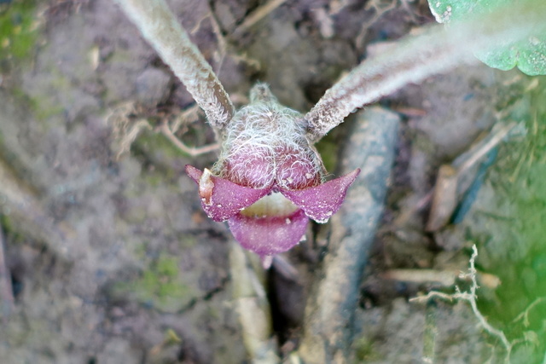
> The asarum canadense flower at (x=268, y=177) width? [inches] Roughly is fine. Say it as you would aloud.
One inch
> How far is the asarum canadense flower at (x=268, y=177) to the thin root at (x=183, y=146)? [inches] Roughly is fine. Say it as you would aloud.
One inch
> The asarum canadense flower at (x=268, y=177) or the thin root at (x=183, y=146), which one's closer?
The asarum canadense flower
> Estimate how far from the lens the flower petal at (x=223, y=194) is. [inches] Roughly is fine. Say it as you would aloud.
Four inches
